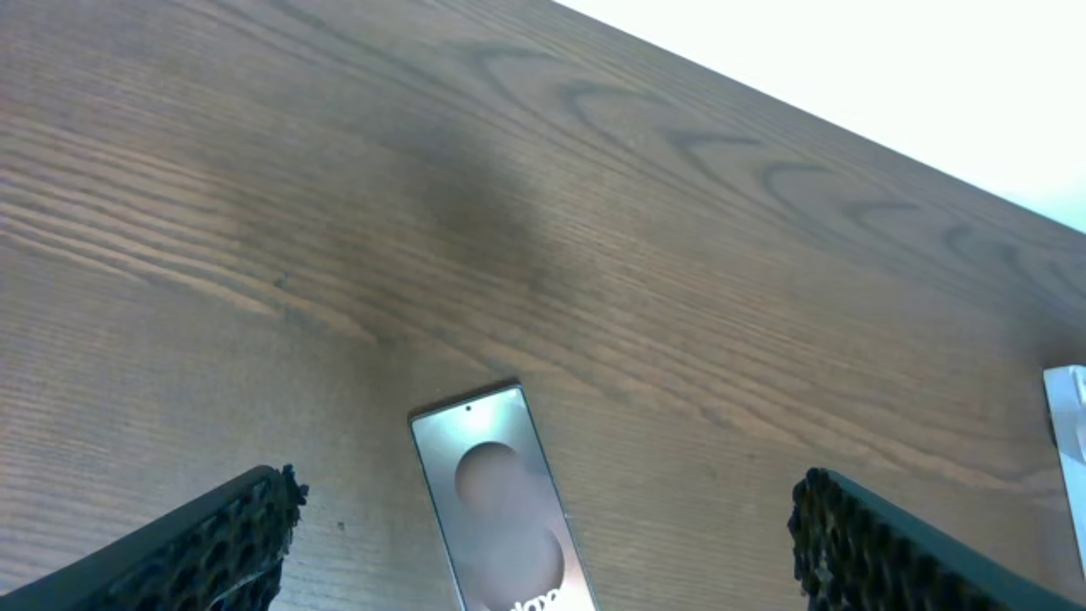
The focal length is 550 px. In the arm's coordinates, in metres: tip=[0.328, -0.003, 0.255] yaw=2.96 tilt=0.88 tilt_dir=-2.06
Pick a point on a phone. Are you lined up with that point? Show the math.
Phone: pixel (515, 560)
Where the gripper would land if lowered straight down: (393, 513)
Error right in the picture ≈ 0.075 m
Error up in the picture ≈ -0.026 m
Picture right, in the arm's axes = (cos(yaw), sin(yaw)) = (cos(2.96), sin(2.96)) = (-0.984, 0.181)
Picture up, in the arm's axes = (-sin(yaw), cos(yaw)) = (-0.181, -0.984)
Move = error right × picture right + error up × picture up = 0.075 × (-0.984, 0.181) + (-0.026) × (-0.181, -0.984) = (-0.069, 0.039) m
Target = tip + move = (0.328, -0.003) + (-0.069, 0.039) = (0.259, 0.036) m
Distance to move = √((-0.069)² + 0.039²) = 0.079 m
Lined up (within 0.02 m)? 0.079 ≥ 0.02, so no
